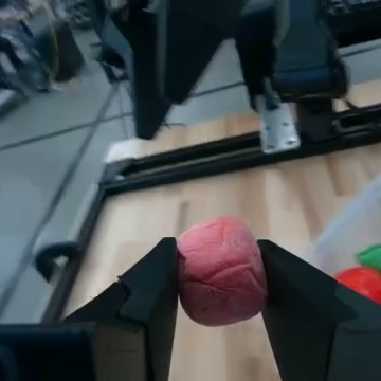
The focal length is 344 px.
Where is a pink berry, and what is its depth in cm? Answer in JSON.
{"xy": [221, 269], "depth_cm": 9.7}
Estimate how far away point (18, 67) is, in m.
3.728
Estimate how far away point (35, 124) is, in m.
3.242
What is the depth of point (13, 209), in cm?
221.4
